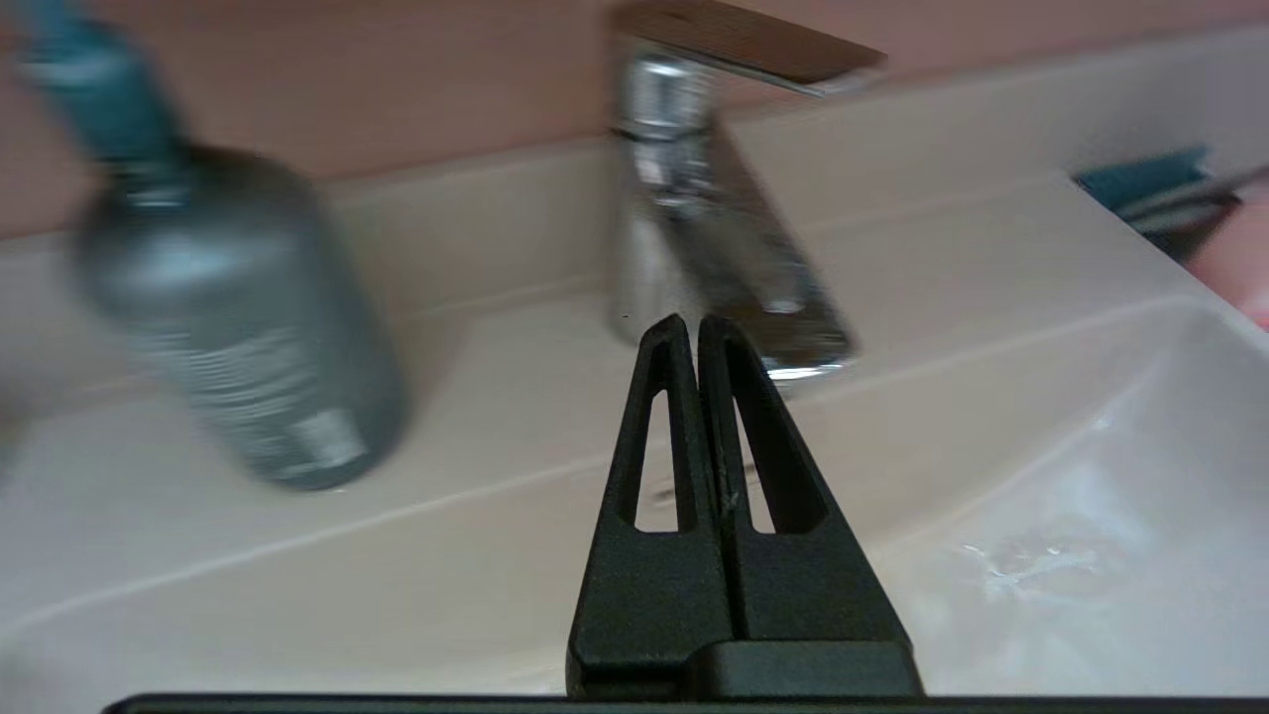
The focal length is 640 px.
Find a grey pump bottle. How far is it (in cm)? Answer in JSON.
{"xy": [238, 317], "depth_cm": 21.5}
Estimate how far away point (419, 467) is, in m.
0.309
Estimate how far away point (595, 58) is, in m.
0.303
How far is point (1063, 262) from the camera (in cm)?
37.4
